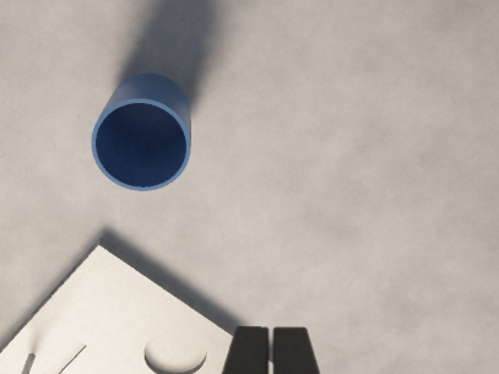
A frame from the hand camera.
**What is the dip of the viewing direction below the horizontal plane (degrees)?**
66

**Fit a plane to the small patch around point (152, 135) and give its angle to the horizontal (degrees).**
0

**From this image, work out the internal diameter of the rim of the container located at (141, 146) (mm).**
48

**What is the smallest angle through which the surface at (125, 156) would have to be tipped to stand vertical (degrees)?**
1

